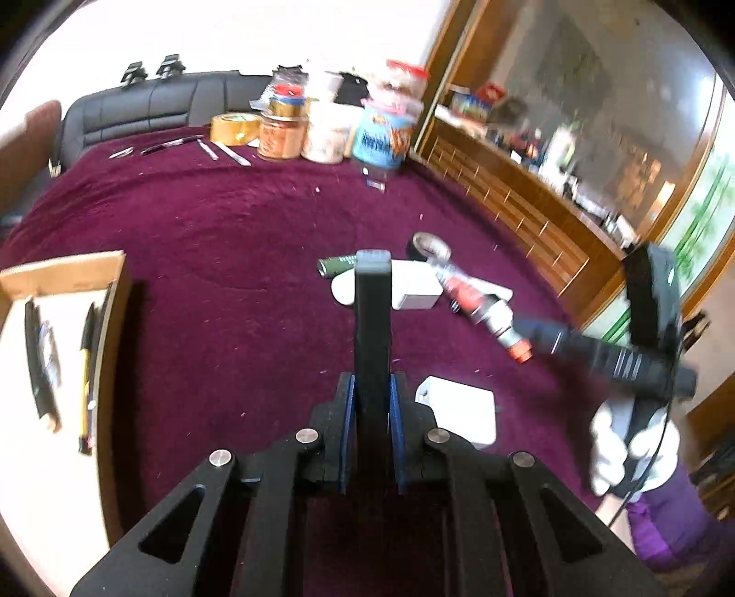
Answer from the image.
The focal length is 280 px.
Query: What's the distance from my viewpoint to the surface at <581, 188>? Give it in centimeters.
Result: 76.2 cm
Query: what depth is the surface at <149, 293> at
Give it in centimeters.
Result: 19.3 cm
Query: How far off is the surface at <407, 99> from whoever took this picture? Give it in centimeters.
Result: 38.4 cm
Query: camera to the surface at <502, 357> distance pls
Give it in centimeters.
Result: 27.3 cm
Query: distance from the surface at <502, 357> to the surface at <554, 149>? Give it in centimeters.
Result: 113.7 cm
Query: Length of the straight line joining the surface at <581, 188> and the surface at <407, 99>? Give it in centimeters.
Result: 83.0 cm
